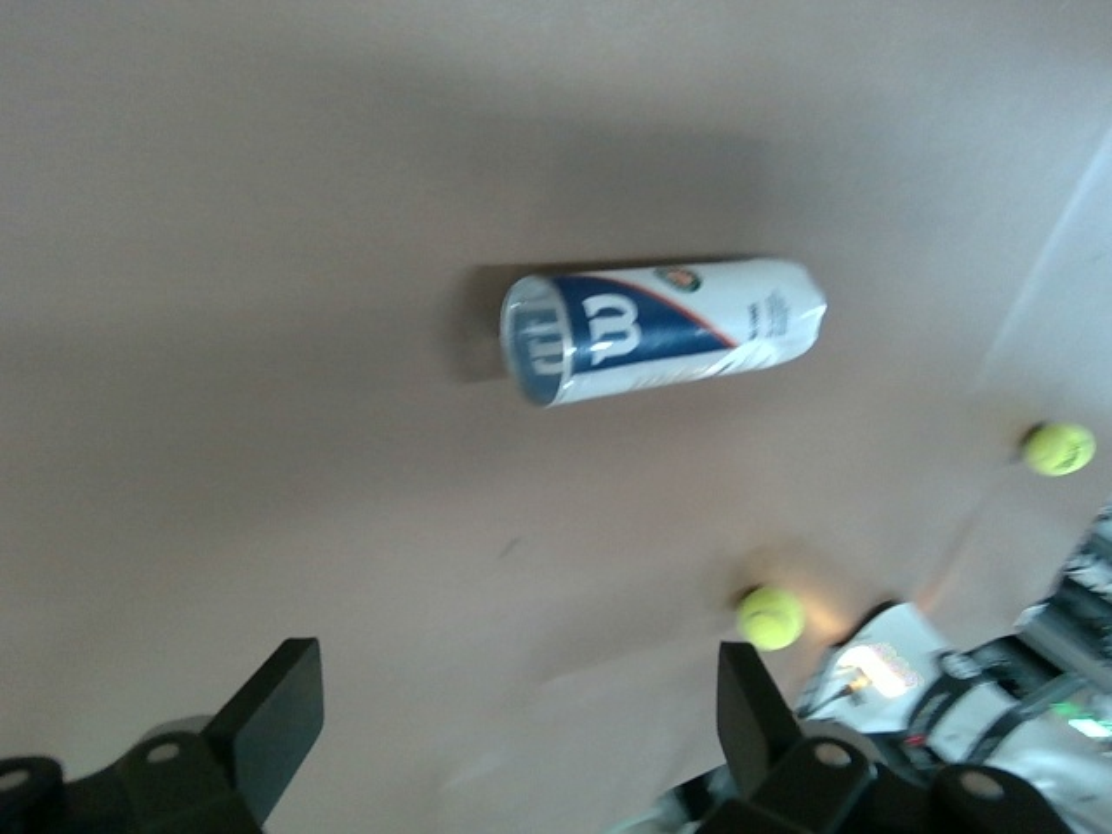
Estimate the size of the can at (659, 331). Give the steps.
Actual size ≈ 21.6 cm
Opposite edges: (501, 343), (820, 320)
Size in the image = √((820 − 501)² + (343 − 320)²) = 320 px
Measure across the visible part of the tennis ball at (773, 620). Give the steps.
Actual size ≈ 6.7 cm
Opposite edges: (747, 595), (793, 640)
Size in the image = √((793 − 747)² + (640 − 595)²) = 64 px
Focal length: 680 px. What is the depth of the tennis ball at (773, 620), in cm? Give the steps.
Depth = focal length × actual size ÷ size in the image = 680 × 6.7 ÷ 64 = 71.2 cm
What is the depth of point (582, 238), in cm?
41.7
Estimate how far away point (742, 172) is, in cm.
45.3
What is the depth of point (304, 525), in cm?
41.9
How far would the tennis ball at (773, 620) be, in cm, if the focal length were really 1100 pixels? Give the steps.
Depth = focal length × actual size ÷ size in the image = 1100 × 6.7 ÷ 64 = 115.2 cm
